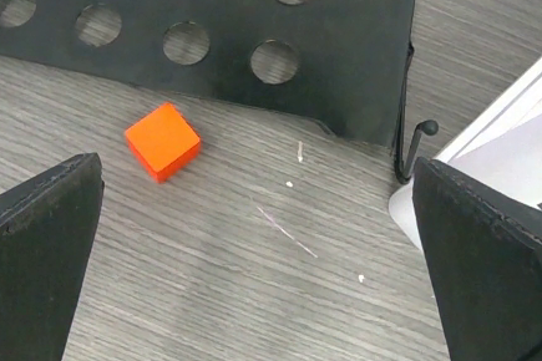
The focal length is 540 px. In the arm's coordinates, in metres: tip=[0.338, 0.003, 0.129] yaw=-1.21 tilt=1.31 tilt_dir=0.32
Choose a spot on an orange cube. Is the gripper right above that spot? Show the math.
Orange cube: at (161, 137)
Where the gripper would land: (224, 246)
Error right in the image ≈ -0.032 m
Error up in the image ≈ 0.043 m
Image right, in the arm's axes = (cos(yaw), sin(yaw)) = (cos(-1.21), sin(-1.21)) = (0.353, -0.936)
Image up, in the arm's axes = (-sin(yaw), cos(yaw)) = (0.936, 0.353)
Move = error right * image right + error up * image up = -0.032 * (0.353, -0.936) + 0.043 * (0.936, 0.353) = (0.029, 0.045) m
Target = tip + move = (0.338, 0.003) + (0.029, 0.045) = (0.367, 0.048) m
Distance to move = sqrt(0.029^2 + 0.045^2) = 0.054 m
Lined up (within 0.02 m)? 0.054 >= 0.02, so no
